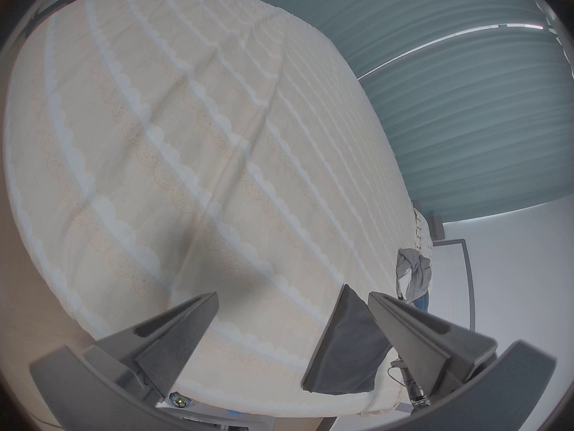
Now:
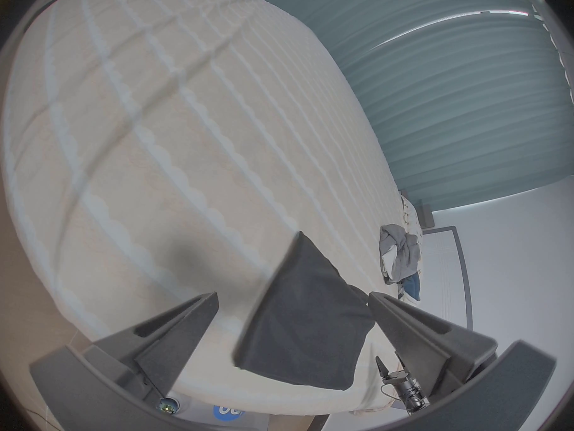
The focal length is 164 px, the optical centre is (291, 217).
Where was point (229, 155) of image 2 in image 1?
[298, 234]
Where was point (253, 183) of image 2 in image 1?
[315, 254]
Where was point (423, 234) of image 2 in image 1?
[434, 246]
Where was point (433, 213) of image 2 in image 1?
[444, 224]
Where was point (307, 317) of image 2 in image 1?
[348, 348]
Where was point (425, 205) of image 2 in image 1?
[436, 216]
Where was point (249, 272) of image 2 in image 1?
[314, 325]
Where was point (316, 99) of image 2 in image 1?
[350, 137]
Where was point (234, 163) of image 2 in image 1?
[302, 240]
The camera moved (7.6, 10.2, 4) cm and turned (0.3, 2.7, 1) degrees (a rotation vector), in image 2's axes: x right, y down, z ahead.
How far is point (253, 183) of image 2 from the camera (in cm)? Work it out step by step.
Match in image 1: (315, 254)
Lens distortion: small
Corrected for the turn = (315, 254) rotated by (-0.3, -2.7, -1) degrees = (308, 254)
Parallax in y = 254 − 183 = 71 px
Pixels from centre = 254 − 217 = 37 px
Depth = (focal length × move down − pixels from centre × move ahead) ÷ parallax = (164 × 10.2 − 37 × 4) ÷ 71 = (1672.8 − 148) ÷ 71 = 1524.8 ÷ 71 = 21.5 cm
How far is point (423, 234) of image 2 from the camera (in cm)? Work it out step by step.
Match in image 1: (434, 246)
Lens distortion: too large to triangulate
Depth ≈ 132.0 cm
